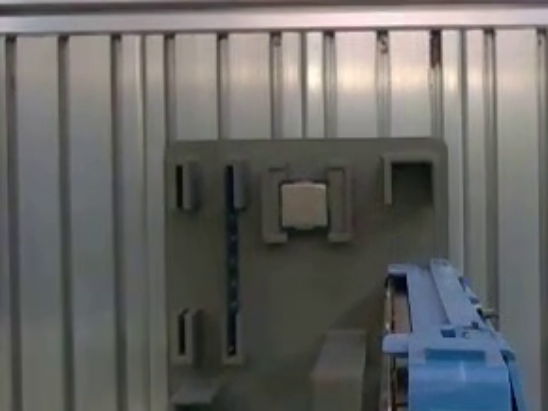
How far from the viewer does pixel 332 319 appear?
556 millimetres

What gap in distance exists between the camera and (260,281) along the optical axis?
56.3 centimetres

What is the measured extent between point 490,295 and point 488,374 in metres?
0.440

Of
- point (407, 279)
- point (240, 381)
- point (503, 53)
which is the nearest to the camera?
point (407, 279)

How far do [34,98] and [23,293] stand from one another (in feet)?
0.479

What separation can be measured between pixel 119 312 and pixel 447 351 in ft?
1.574

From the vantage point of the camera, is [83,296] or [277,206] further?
[83,296]

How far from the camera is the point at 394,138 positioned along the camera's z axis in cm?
54.7

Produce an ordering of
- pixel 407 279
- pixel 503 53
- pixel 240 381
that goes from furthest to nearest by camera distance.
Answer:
pixel 240 381, pixel 503 53, pixel 407 279

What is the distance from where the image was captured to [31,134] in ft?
1.950

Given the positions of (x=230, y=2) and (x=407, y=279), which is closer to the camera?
(x=407, y=279)

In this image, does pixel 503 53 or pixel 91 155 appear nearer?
pixel 503 53

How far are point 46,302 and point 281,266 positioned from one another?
18.1cm

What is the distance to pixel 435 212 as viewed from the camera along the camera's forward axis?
542 mm

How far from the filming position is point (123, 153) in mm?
585

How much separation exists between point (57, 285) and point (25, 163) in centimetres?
9.5

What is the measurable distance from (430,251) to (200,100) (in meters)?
0.205

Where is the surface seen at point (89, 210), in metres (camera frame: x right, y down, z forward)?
(-0.135, 0.003, 0.590)

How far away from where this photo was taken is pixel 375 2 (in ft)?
1.806

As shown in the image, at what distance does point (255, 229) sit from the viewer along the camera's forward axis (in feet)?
1.840

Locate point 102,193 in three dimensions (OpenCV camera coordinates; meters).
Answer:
(-0.126, -0.010, 0.588)

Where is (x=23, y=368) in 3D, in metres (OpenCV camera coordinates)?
(-0.185, 0.121, 0.605)

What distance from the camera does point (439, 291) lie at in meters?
0.194
